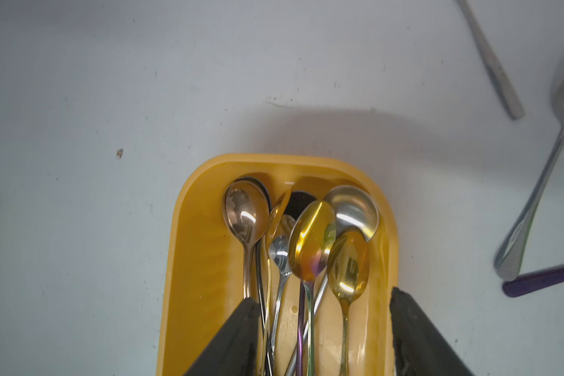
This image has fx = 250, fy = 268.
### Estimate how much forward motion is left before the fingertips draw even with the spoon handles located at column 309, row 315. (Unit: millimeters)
75mm

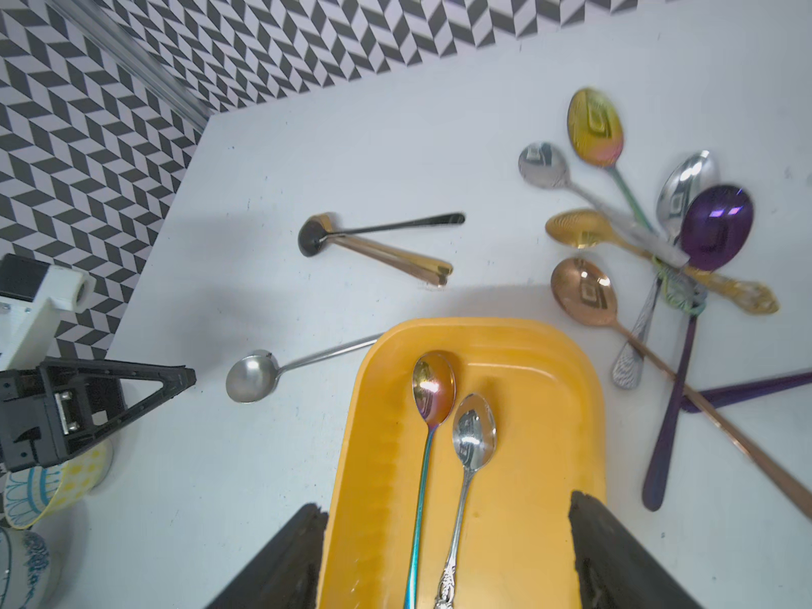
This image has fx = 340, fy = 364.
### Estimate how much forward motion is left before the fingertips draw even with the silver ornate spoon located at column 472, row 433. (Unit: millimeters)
120mm

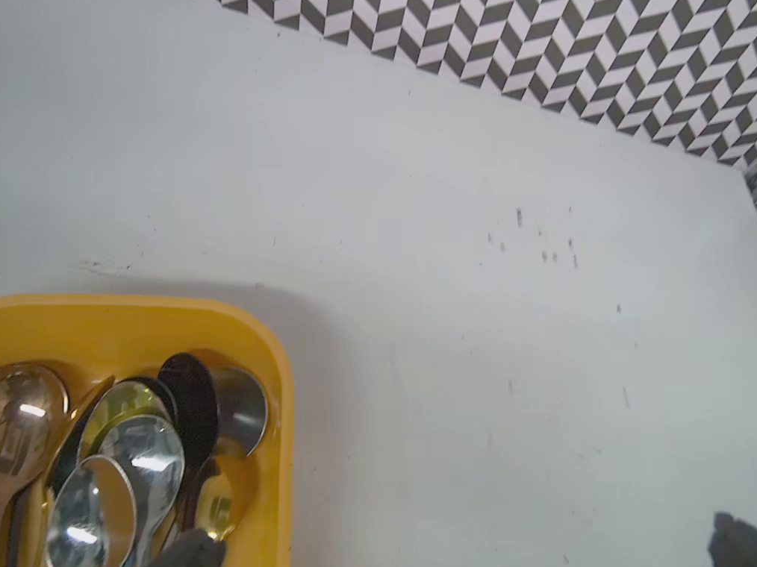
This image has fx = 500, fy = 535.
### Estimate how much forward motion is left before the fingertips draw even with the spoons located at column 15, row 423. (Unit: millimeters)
121mm

